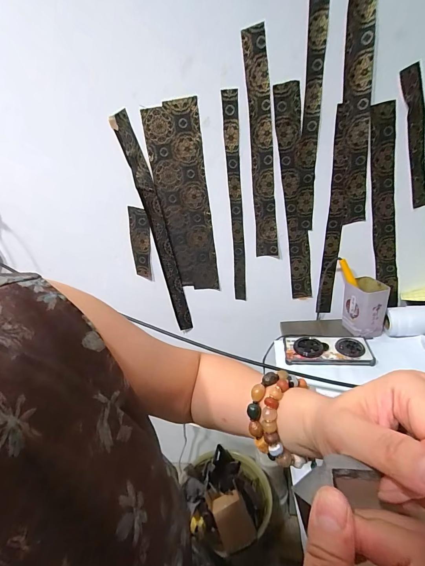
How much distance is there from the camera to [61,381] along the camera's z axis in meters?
0.203

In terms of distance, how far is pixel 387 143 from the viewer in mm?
541

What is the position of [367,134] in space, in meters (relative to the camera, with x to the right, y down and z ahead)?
(0.288, -0.275, 0.537)

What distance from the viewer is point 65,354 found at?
0.215m

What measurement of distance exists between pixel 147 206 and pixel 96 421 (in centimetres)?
52.2

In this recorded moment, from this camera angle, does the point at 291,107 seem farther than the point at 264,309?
No

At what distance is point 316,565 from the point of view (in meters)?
0.129

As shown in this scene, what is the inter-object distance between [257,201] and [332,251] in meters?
0.204

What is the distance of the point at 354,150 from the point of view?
1.820 feet

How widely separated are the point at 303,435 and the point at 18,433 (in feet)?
0.646

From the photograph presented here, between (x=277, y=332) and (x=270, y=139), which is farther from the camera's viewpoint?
(x=277, y=332)

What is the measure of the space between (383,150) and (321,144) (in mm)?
115

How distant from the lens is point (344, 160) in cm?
56.8

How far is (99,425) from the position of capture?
0.217 metres

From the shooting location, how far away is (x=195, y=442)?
97.1 cm

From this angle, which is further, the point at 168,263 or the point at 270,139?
the point at 168,263

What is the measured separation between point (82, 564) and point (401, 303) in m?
0.694

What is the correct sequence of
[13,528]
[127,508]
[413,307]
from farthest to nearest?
[413,307]
[127,508]
[13,528]

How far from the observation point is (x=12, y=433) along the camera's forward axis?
16.5cm

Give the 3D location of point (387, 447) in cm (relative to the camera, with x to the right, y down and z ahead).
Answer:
(8.1, 7.6, 13.4)

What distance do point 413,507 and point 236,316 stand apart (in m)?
0.619

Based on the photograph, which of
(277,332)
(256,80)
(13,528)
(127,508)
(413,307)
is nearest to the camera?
(13,528)

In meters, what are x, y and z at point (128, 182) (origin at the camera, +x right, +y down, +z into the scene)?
(-0.186, -0.223, 0.640)
